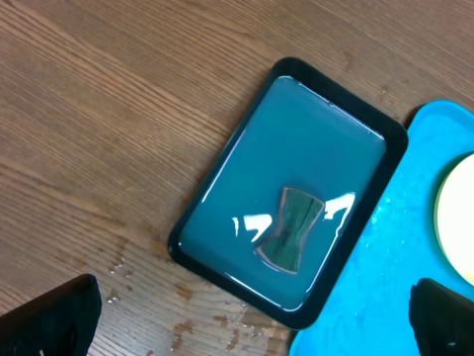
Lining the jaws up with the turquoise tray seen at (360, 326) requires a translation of 129 millimeters right and 264 millimeters down.
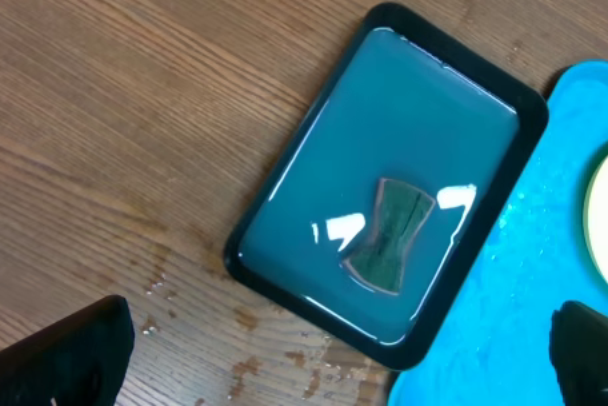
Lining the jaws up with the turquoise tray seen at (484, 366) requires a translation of 129 millimeters right and 264 millimeters down.
